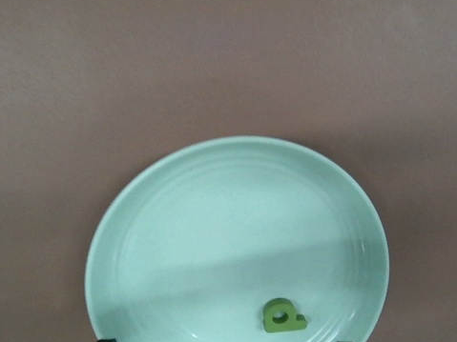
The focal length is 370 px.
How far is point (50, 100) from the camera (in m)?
0.217
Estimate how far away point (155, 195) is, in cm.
22.9
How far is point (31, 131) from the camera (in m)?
0.220
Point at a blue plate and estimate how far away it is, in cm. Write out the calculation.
Position in the image: (238, 223)
Edges: (86, 274), (387, 274)
Apparent size = 387 - 86 = 301 px
Actual size ~ 19.6 cm
Depth = focal length * actual size / apparent size = 370 * 19.6 / 301 = 24.1 cm
